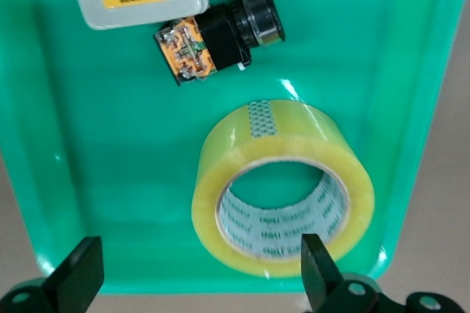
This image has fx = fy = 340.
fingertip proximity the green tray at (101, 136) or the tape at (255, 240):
The tape
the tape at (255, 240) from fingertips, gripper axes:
Right: 0.032 m, then down: 0.032 m, then forward: 0.067 m
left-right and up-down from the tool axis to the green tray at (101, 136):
Left: 0.076 m, then up: 0.041 m
